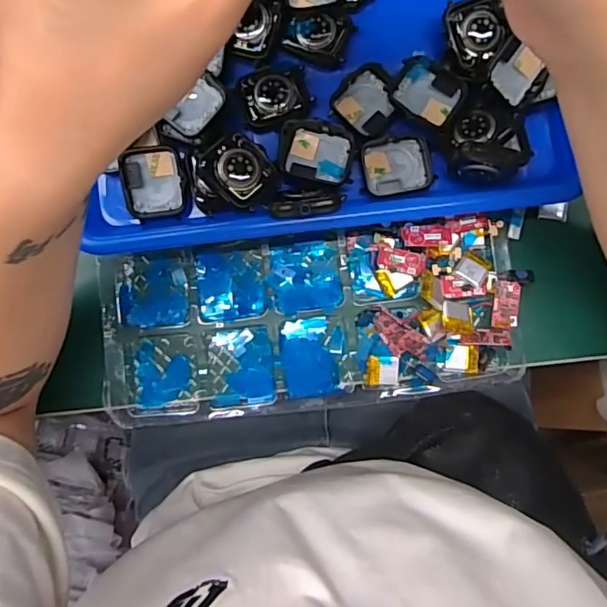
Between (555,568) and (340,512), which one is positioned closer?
(555,568)

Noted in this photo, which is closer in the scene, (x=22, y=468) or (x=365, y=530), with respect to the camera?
(x=22, y=468)

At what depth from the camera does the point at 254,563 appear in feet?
0.887

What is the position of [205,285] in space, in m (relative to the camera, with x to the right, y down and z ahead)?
(-0.063, -0.012, 0.343)

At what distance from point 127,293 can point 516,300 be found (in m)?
0.249

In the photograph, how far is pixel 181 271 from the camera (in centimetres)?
34.4

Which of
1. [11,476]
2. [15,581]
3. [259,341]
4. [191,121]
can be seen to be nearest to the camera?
[15,581]

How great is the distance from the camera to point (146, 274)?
348 mm

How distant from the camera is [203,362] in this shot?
1.131 ft

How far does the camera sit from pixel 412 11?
1.061 ft

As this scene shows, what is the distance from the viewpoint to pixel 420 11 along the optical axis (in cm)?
32.3

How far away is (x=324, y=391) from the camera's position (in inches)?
13.45

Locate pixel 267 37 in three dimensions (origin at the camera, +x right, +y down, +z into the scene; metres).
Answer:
(-0.023, -0.166, 0.318)

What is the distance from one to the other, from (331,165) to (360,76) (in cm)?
6.3

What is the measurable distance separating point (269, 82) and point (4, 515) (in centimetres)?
26.7

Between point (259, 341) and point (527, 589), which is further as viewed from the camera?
point (259, 341)

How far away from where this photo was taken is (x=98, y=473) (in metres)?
0.847

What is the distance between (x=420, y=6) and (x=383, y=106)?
69 mm

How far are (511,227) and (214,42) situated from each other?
0.827 ft

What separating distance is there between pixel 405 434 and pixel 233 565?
223mm

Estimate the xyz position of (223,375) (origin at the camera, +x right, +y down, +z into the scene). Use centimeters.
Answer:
(-5.1, 4.6, 34.6)

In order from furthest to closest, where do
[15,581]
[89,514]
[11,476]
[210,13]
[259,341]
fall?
[89,514]
[259,341]
[11,476]
[15,581]
[210,13]

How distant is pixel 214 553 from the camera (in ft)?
0.947
